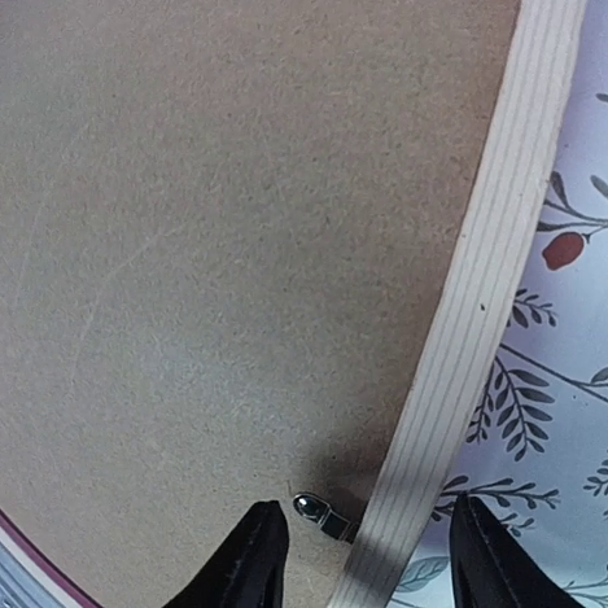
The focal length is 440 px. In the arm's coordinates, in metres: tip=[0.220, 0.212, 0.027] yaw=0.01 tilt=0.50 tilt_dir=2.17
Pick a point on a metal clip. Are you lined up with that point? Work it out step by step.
Metal clip: pixel (310, 504)
Going straight down, the gripper lands at: (369, 516)
Offset right in the picture ≈ -0.019 m
Offset up in the picture ≈ -0.004 m
Picture right, in the arm's axes = (cos(yaw), sin(yaw)) = (cos(0.01), sin(0.01)) = (1.000, 0.010)
Picture up, in the arm's axes = (-sin(yaw), cos(yaw)) = (-0.010, 1.000)
Move = offset right × picture right + offset up × picture up = -0.019 × (1.000, 0.010) + (-0.004) × (-0.010, 1.000) = (-0.019, -0.004) m
Goal = tip + move = (0.220, 0.212) + (-0.019, -0.004) = (0.201, 0.208) m
Distance to move = √((-0.019)² + (-0.004)²) = 0.019 m
Lined up (within 0.02 m)? 0.019 < 0.02, so yes
